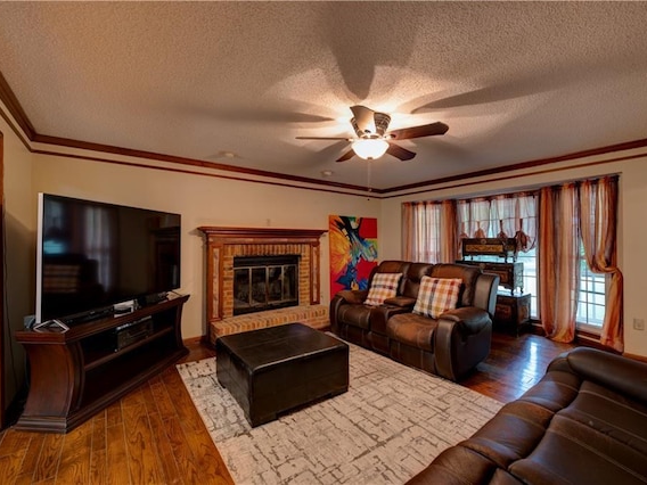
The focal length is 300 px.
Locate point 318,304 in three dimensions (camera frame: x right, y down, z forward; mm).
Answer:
(-77, 1017, 4883)

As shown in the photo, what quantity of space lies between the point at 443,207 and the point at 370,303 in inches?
100

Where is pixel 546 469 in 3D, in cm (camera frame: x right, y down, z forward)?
(78, 79, 101)

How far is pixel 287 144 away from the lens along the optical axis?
331 centimetres

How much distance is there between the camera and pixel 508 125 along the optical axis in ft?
9.01

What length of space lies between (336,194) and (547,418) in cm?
455

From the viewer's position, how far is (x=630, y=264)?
128 inches

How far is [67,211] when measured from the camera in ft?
7.64

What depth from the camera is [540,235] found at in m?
4.18

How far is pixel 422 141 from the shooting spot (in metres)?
3.24

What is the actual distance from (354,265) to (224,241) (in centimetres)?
257

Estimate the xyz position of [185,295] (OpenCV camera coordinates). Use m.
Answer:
(-1.70, 0.65, 3.71)

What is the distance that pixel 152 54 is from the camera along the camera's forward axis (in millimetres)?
1755

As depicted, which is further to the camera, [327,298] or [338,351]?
[327,298]

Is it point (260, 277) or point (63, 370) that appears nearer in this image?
point (63, 370)

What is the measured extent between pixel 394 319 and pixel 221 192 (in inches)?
114

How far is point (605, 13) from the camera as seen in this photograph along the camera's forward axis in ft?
4.59

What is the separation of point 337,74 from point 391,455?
95.5 inches

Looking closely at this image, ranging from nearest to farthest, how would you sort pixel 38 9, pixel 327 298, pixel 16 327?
pixel 38 9
pixel 16 327
pixel 327 298

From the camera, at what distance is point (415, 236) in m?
5.69

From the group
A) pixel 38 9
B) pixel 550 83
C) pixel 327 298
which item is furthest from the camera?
pixel 327 298

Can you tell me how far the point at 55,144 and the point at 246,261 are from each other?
2424 millimetres

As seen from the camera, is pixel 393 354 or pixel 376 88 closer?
pixel 376 88
